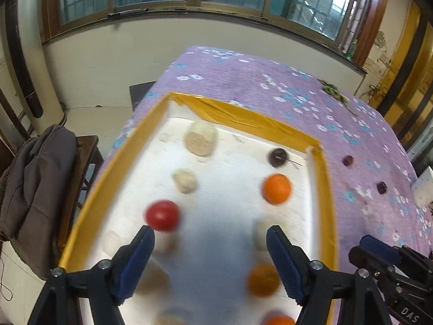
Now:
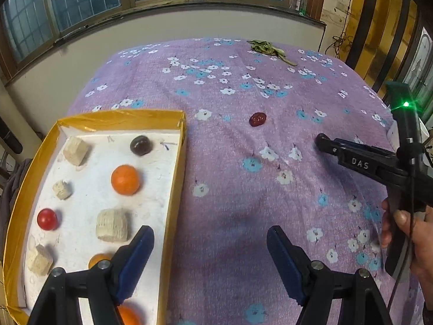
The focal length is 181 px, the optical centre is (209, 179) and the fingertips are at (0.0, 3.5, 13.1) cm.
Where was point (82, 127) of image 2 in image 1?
[201, 112]
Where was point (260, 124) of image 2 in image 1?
[349, 165]
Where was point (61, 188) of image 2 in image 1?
[193, 178]
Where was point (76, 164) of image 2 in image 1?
[198, 154]
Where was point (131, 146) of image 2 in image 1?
[270, 155]
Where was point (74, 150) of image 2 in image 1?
[210, 138]
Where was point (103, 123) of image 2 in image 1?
[232, 119]
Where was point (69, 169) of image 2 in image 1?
[186, 156]
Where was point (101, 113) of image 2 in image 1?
[237, 108]
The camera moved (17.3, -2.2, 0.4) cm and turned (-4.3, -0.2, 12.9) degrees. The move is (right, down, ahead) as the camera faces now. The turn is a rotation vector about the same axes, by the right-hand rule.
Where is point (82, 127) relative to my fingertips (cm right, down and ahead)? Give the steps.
Match in image 1: (201, 112)
Lens distortion: too large to triangulate
Estimated depth ≈ 22.7 cm
Right of the camera ≈ -20.4 cm
Down from the camera ≈ -8.4 cm
From the fingertips = (right, down, depth) − fingertips = (-20.4, -8.4, 22.7) − (0.0, 3.5, 13.1) = (-20.4, -11.9, 9.6) cm
Between the fingers? no
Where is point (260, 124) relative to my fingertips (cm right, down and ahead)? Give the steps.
Match in image 1: (349, 165)
Lens distortion: too large to triangulate
Estimated depth ≈ 25.2 cm
Right of the camera ≈ 7.6 cm
Down from the camera ≈ -8.1 cm
From the fingertips = (right, down, depth) − fingertips = (7.6, -8.1, 25.2) − (0.0, 3.5, 13.1) = (7.6, -11.6, 12.1) cm
Between the fingers? no
